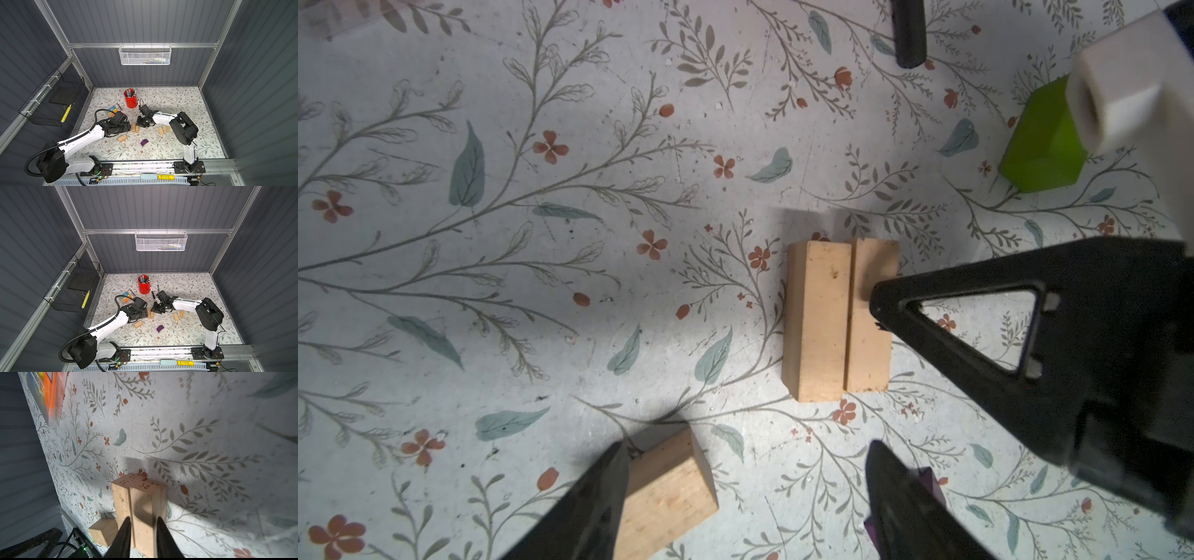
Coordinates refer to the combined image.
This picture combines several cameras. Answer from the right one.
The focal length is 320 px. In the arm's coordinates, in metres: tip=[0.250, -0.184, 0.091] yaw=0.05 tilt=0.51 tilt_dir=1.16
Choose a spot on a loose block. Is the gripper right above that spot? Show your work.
Loose block: pixel (675, 484)
Where the gripper would land: (707, 377)
Gap right in the image ≈ -0.019 m
Gap up in the image ≈ -0.036 m
Image right, in the arm's axes = (cos(yaw), sin(yaw)) = (cos(0.05), sin(0.05)) = (0.999, 0.050)
Image up, in the arm's axes = (-sin(yaw), cos(yaw)) = (-0.050, 0.999)
Move = gap right · image right + gap up · image up = -0.019 · (0.999, 0.050) + (-0.036) · (-0.050, 0.999) = (-0.017, -0.037) m
Goal = tip + move = (0.250, -0.184) + (-0.017, -0.037) = (0.233, -0.221) m
Length of the move = √((-0.017)² + (-0.037)²) = 0.041 m
Lined up (within 0.02 m)? 0.041 ≥ 0.02, so no
